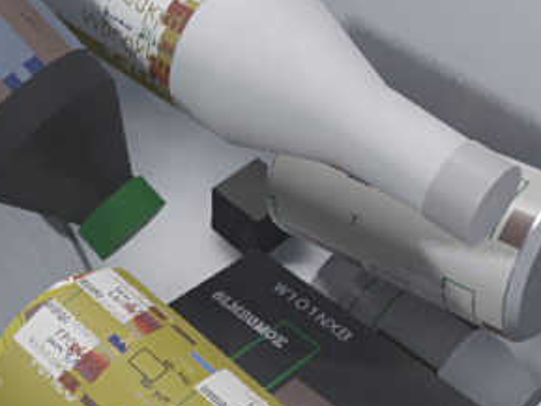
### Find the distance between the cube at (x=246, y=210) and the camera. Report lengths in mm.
580

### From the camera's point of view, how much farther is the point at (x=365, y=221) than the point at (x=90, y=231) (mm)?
81

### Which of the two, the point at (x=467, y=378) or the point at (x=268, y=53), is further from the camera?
point at (x=467, y=378)

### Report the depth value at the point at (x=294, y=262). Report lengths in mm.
600

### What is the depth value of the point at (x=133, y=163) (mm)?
638

